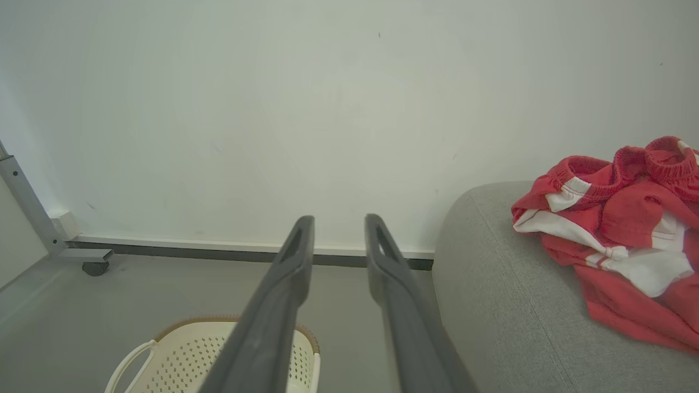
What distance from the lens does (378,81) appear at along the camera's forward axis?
577 millimetres

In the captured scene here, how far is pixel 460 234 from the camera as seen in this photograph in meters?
0.471

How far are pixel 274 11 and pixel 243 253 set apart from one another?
0.619 meters

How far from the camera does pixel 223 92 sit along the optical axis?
0.623 meters

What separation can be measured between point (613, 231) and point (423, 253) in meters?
0.508

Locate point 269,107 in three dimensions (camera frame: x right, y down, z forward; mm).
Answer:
(-178, -198, 625)

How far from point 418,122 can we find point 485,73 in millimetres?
153

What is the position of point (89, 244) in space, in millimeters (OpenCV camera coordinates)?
(-818, 151, 829)

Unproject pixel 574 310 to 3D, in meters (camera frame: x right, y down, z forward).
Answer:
(0.223, 0.113, 0.257)

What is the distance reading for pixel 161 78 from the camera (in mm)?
624

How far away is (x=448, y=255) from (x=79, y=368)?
0.812 meters

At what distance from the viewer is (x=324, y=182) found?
27.12 inches

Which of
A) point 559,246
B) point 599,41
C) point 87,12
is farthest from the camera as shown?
point 87,12

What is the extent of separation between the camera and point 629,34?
48.1cm

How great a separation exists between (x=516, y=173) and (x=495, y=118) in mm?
139

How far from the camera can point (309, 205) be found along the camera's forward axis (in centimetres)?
72.3

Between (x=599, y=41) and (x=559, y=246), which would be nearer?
(x=559, y=246)

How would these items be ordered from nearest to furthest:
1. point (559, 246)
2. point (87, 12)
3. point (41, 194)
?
point (559, 246), point (87, 12), point (41, 194)

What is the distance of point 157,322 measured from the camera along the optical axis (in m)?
0.643

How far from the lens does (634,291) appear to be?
219 mm

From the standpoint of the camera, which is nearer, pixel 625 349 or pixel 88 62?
pixel 625 349

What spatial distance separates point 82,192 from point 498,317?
106.7 cm

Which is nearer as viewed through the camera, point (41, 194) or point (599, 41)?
point (599, 41)
